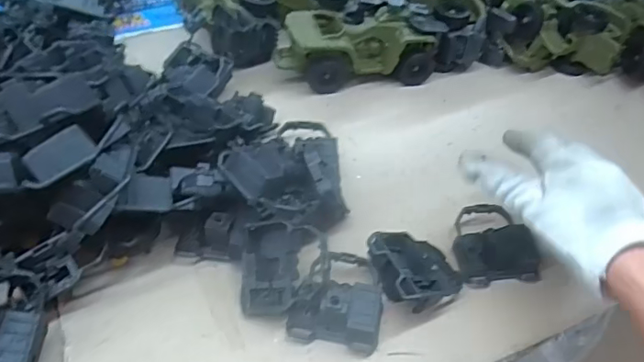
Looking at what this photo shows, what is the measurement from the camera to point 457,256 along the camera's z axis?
457 millimetres

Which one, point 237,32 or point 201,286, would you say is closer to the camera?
point 201,286

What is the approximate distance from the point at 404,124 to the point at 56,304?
1.275ft

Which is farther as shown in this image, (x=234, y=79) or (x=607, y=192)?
(x=234, y=79)

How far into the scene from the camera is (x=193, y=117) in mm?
459

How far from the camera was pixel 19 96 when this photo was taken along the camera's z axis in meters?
0.348

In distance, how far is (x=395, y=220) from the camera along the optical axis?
1.611 feet

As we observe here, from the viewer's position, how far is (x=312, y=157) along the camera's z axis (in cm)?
43.3

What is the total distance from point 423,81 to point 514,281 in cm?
29.8

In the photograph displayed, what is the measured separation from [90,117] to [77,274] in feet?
0.373

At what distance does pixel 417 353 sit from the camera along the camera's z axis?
395 mm

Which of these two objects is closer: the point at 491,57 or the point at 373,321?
the point at 373,321

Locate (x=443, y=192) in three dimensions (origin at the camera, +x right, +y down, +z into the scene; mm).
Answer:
(122, 11, 525)

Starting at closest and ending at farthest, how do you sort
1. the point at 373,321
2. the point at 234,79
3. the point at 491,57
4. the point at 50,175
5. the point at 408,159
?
1. the point at 50,175
2. the point at 373,321
3. the point at 408,159
4. the point at 234,79
5. the point at 491,57

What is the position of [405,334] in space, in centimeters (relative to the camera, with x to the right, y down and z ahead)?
(6.5, 11.9, 40.6)

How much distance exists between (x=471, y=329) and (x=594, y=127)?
339 mm

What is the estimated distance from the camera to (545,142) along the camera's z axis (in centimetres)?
41.8

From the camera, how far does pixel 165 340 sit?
0.387 meters

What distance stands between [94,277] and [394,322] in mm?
238

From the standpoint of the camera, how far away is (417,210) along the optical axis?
0.504m

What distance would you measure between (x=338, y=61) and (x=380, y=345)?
0.336 metres

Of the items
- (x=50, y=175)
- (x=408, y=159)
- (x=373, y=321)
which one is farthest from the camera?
(x=408, y=159)

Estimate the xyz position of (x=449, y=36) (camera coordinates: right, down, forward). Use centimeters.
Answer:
(15.3, -17.4, 63.2)
